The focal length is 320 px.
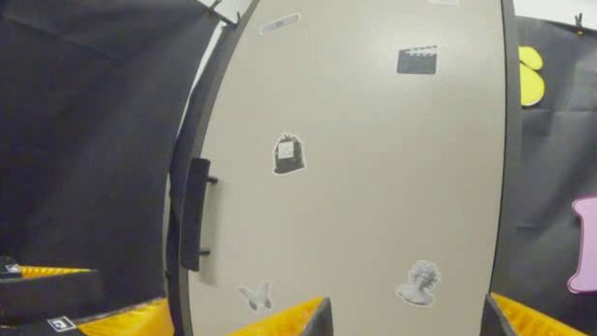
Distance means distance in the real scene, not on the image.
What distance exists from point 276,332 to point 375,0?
0.412 meters

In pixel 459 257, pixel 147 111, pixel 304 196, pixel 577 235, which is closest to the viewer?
pixel 459 257

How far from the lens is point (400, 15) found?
320mm

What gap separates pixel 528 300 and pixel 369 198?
1.918ft

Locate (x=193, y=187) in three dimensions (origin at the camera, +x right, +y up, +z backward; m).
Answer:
(-0.128, -0.023, -0.354)

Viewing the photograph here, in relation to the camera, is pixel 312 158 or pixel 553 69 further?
pixel 553 69

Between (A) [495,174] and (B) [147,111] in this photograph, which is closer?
(A) [495,174]

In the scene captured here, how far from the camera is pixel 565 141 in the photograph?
555 millimetres

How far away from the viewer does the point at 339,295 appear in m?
0.275

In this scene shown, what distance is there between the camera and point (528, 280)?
51.4 centimetres

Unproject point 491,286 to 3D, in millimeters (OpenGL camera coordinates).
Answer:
(161, -120, -211)

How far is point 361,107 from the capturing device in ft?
1.009

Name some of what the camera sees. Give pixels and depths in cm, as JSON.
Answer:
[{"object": "black vertical handle", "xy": [195, 214], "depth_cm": 34.6}]

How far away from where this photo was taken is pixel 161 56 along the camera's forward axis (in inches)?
36.63

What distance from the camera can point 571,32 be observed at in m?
0.601

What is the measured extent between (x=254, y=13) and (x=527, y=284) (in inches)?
32.86

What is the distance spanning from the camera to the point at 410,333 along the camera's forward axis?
0.236 meters

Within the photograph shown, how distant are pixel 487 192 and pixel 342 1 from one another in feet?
1.101
